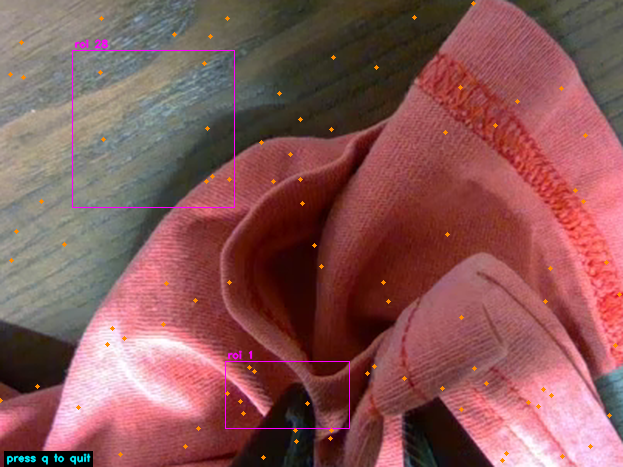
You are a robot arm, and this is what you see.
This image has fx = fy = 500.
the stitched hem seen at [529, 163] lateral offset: 0.03 m to the right
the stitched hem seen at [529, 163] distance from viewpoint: 0.10 m
